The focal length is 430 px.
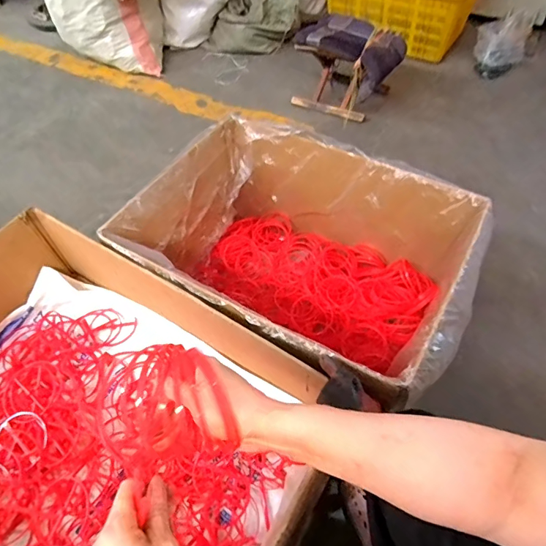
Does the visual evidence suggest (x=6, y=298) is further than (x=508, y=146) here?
No

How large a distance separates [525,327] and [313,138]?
66.8cm

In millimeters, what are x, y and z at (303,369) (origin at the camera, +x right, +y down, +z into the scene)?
(41, 131, 577)

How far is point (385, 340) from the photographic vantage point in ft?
2.844

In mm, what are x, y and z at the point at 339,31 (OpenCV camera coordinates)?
(229, -826, 1460)

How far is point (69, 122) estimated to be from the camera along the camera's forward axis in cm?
152.0

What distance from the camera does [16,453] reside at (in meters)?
0.643

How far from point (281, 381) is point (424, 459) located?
1.074ft

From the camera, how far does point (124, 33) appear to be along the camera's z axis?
5.290 feet

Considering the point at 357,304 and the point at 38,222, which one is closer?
the point at 38,222

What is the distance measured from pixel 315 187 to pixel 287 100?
778 mm

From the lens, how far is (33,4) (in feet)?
6.499

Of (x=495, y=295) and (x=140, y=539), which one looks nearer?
(x=140, y=539)

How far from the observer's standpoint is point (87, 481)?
650 mm

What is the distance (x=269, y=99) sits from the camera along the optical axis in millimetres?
1614

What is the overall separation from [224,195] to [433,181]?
470 millimetres

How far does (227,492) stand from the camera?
0.639 m

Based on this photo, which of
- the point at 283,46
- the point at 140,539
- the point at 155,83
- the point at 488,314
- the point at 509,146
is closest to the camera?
the point at 140,539

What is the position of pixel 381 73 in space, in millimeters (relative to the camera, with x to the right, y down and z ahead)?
(358, -658, 1406)

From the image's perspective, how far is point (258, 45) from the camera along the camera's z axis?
5.835 feet

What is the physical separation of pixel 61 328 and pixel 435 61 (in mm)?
1731

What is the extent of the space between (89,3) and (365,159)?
1.325 metres

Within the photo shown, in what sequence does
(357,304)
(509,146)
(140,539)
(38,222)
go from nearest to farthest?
(140,539)
(38,222)
(357,304)
(509,146)
